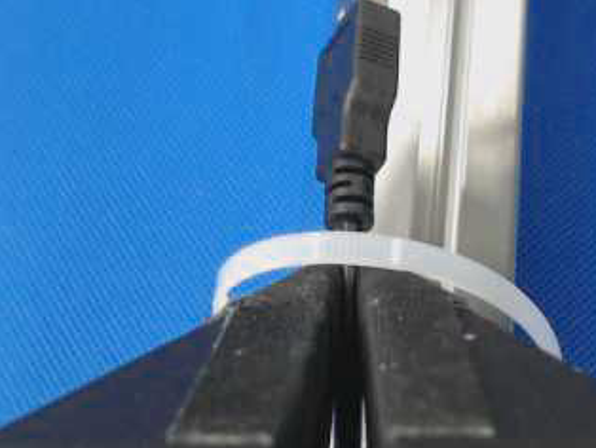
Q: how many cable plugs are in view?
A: just one
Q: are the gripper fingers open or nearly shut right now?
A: nearly shut, with the cable between them
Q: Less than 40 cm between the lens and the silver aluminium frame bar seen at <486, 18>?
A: yes
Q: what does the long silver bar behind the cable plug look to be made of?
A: metal, likely aluminium
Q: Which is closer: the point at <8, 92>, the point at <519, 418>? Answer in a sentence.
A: The point at <8, 92> and the point at <519, 418> differ in depth, and the closer of them is the point at <519, 418>.
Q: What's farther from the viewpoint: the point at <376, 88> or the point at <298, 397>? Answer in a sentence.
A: Of the point at <376, 88> and the point at <298, 397>, the more remote from the camera is the point at <376, 88>.
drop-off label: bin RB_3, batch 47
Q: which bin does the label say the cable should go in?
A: The label says it goes in bin RB_3.
